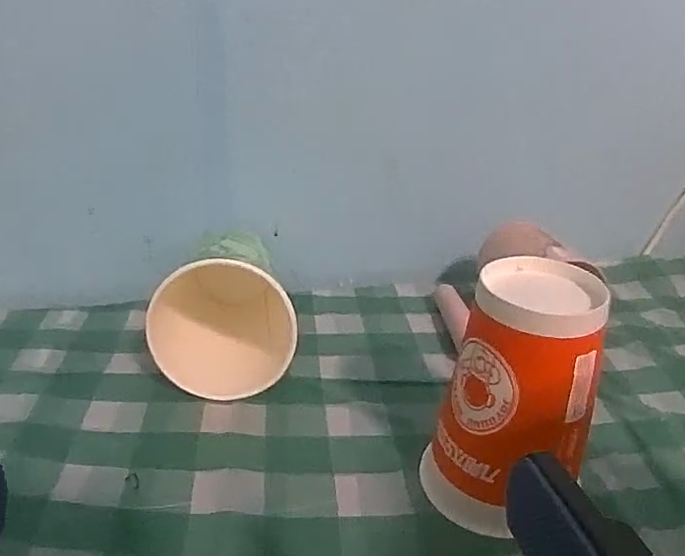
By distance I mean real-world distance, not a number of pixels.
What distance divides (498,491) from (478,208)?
0.30 metres

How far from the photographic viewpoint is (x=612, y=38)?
0.47m

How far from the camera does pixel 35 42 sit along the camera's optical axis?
381 millimetres

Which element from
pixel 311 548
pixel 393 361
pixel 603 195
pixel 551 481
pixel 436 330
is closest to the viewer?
pixel 551 481

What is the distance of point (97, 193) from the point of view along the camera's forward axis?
0.44 m

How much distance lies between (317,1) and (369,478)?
32.9cm

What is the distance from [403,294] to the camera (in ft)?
1.63

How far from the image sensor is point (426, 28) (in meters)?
0.44

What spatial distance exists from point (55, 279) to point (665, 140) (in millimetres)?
576

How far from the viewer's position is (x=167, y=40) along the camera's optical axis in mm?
404

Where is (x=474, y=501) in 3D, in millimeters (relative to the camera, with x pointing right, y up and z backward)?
(63, -101, -260)

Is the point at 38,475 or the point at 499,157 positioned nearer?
the point at 38,475

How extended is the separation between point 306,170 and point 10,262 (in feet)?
0.83

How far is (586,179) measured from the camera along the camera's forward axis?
1.712 feet

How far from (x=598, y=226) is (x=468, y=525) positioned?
1.231ft

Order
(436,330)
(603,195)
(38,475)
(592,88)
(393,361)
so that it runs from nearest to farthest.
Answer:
(38,475), (393,361), (436,330), (592,88), (603,195)

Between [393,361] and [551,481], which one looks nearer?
[551,481]

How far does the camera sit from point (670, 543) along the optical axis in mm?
242

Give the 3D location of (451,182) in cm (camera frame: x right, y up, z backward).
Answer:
(9.2, 7.9, -49.5)

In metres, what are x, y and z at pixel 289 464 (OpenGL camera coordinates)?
(-0.026, -0.096, -0.301)

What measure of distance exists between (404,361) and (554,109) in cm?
26.2

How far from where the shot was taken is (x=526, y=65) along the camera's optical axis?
46.7 cm

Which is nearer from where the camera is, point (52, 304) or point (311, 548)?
point (311, 548)
